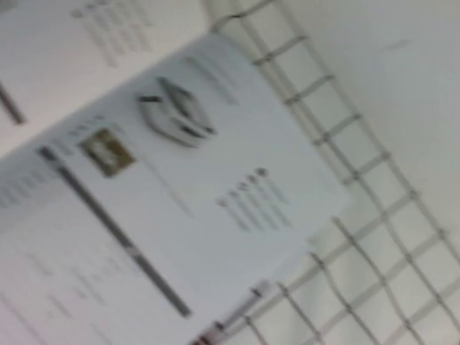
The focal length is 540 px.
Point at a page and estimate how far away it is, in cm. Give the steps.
Pixel: (167, 198)
Edges: (55, 128), (218, 319)
Span in the image = √((218 − 55)² + (319 − 128)²) = 251 px
Real span ≈ 19.7 cm
Depth = focal length × real span ÷ span in the image = 540 × 19.7 ÷ 251 = 42.4 cm
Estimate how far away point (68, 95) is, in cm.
43.4
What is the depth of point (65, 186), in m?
0.417
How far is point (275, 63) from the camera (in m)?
0.500
